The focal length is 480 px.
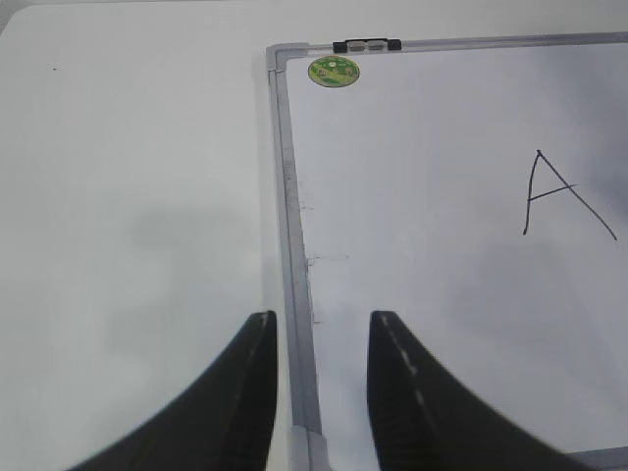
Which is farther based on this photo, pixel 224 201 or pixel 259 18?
pixel 259 18

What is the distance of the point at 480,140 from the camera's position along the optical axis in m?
0.447

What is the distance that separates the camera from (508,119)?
46.6 cm

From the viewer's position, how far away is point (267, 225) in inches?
15.06

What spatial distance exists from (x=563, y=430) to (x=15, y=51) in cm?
60.1

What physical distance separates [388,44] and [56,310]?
1.373ft

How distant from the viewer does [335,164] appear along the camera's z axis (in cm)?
42.5

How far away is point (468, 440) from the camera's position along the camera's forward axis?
6.8cm

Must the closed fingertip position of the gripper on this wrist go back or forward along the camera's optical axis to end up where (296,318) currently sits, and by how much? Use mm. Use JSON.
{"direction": "forward", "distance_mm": 213}

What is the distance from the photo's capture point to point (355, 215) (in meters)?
0.390

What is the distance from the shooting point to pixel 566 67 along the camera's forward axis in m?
0.520

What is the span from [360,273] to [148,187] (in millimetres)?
191

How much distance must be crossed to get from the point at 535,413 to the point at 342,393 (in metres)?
0.118

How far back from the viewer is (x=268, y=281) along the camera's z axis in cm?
35.2

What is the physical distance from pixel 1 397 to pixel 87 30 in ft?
1.337

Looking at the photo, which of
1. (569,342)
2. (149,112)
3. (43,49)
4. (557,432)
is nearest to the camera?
(557,432)

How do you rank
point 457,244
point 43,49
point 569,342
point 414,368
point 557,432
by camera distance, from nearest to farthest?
point 414,368
point 557,432
point 569,342
point 457,244
point 43,49

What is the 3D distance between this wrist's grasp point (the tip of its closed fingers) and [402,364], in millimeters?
34

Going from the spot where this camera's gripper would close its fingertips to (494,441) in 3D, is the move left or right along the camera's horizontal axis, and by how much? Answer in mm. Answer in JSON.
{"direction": "right", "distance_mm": 22}

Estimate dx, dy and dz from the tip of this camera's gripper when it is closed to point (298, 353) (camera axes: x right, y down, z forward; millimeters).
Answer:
(-13, 53, 197)

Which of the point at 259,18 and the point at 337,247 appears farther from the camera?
the point at 259,18

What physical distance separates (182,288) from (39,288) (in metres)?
0.099

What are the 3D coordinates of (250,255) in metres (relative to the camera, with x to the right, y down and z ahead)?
(-0.048, 0.028, 0.365)

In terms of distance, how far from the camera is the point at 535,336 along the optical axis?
1.079ft

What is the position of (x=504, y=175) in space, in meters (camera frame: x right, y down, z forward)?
(0.165, -0.038, 0.421)

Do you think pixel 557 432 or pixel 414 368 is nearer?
pixel 414 368

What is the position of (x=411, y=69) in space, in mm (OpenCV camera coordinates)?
(103, -159, 513)
